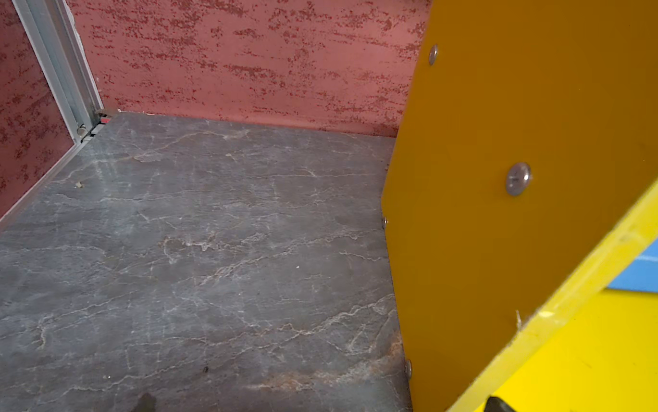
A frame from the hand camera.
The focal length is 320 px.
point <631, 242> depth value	7.8 cm.
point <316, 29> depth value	38.5 cm.
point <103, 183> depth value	30.1 cm.
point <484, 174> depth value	13.7 cm.
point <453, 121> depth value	17.3 cm.
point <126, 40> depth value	38.6 cm.
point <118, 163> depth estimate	32.6 cm.
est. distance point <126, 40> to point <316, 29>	22.3 cm.
